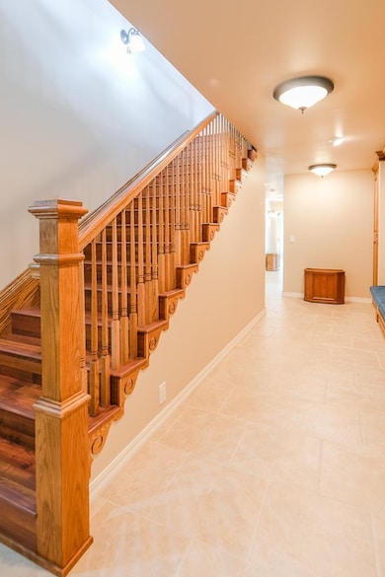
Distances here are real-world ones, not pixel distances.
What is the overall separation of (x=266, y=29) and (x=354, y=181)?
4967 millimetres

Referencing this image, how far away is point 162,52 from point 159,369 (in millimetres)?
2173

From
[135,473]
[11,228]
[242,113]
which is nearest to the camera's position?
[135,473]

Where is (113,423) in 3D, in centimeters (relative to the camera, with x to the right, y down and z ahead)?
(-43, 69, 191)

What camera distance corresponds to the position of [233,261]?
3.67 metres

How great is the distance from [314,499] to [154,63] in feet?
14.6

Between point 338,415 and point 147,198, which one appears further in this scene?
point 338,415

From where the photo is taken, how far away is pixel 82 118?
2.87 m

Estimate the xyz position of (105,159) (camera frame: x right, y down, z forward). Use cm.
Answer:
(-90, -138, 319)

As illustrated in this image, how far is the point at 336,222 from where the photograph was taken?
6121 millimetres

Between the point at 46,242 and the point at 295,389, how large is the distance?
2.43 m

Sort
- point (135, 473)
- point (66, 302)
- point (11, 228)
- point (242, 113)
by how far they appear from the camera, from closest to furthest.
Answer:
point (66, 302), point (135, 473), point (11, 228), point (242, 113)

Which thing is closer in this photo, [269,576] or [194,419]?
[269,576]

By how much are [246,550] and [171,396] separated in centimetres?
113

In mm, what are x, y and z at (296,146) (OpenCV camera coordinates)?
(1419, -1982, 4130)

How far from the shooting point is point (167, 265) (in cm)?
237

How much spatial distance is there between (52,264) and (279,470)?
66.2 inches

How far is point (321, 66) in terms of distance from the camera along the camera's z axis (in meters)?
2.06

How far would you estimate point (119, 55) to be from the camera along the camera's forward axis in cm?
318

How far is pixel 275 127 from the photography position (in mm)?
3351

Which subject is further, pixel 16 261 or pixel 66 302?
pixel 16 261

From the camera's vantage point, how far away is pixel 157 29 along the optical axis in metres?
1.67

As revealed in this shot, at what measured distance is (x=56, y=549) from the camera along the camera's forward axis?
4.81 feet
